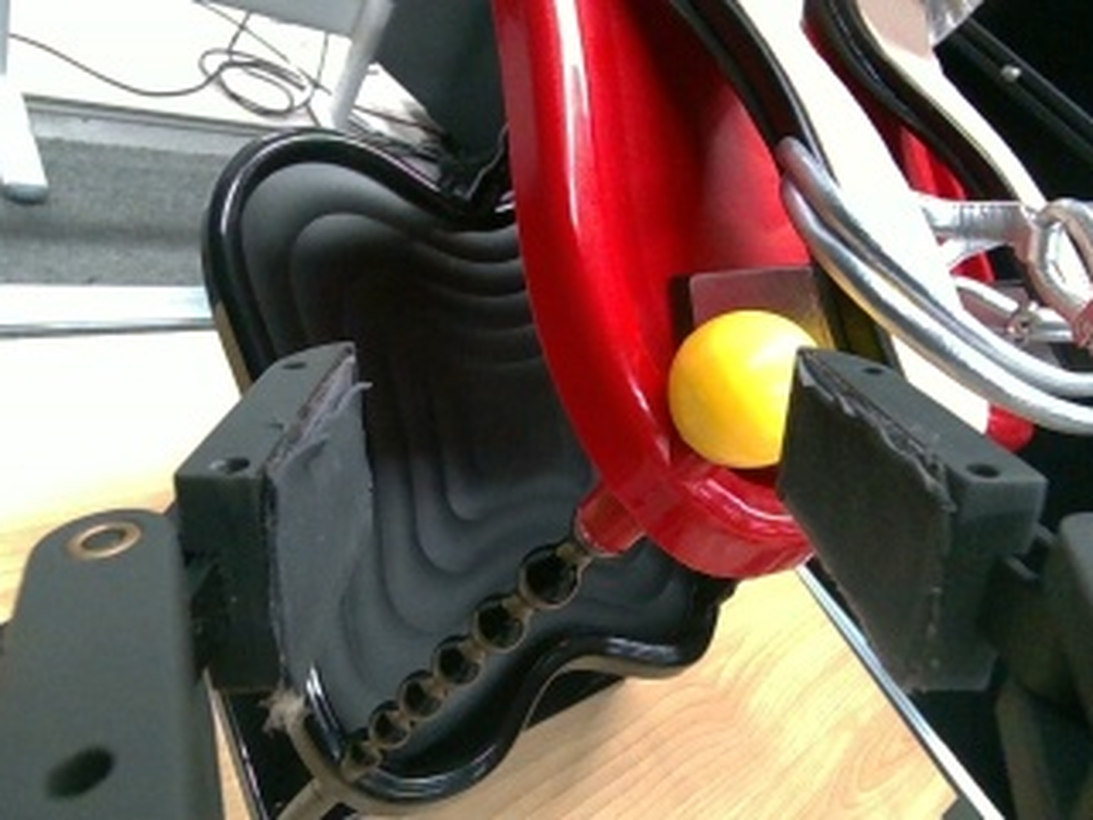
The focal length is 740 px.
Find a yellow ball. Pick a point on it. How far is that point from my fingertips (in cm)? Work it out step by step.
Where the fingertips would meet: at (562, 378), depth ≈ 10.8 cm
Yellow ball: at (732, 367), depth ≈ 14.4 cm
Ahead = object depth − fingertip depth = 14.4 − 10.8 = 3.6 cm
Right of the fingertips ≈ 3.5 cm
Down from the fingertips ≈ -0.4 cm
Straight-line distance = √(ahead² + right² + down²) = √(3.6² + 3.5² + (-0.4)²) = 5.0 cm
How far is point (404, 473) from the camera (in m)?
0.357
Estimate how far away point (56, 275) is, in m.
1.247
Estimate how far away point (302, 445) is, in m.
0.083
